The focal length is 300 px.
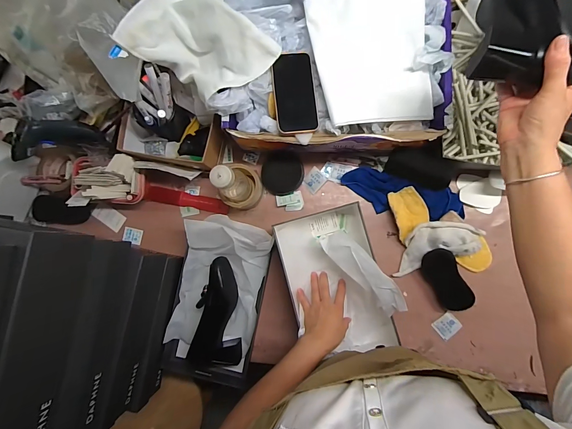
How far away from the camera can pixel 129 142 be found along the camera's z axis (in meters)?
0.64

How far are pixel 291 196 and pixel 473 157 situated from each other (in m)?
0.37

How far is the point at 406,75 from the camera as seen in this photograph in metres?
0.51

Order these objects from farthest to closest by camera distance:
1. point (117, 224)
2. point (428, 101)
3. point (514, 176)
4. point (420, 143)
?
point (117, 224)
point (420, 143)
point (428, 101)
point (514, 176)

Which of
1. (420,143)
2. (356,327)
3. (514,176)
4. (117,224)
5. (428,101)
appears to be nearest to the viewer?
(514,176)

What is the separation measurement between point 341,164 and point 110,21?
491 mm

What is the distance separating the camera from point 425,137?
52.6 centimetres

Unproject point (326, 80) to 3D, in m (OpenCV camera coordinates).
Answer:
(0.071, -0.234, 0.522)

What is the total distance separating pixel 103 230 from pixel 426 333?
2.530 ft

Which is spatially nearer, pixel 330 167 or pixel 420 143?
pixel 420 143

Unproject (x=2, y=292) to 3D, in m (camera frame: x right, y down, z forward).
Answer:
(-0.277, 0.077, 0.291)

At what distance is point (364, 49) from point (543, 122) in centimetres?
29.9

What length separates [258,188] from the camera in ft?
2.04

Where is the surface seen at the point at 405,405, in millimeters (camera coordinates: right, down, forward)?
(113, 180, 281)

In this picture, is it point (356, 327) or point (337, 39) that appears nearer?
point (337, 39)

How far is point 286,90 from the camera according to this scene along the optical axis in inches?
20.75

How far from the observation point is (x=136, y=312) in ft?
1.68

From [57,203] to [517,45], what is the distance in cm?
92.1

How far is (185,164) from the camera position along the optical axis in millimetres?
636

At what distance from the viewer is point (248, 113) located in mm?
558

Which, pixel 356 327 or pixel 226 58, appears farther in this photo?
pixel 356 327

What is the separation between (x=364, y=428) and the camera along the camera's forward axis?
0.26 metres

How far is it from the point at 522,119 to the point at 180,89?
24.03 inches
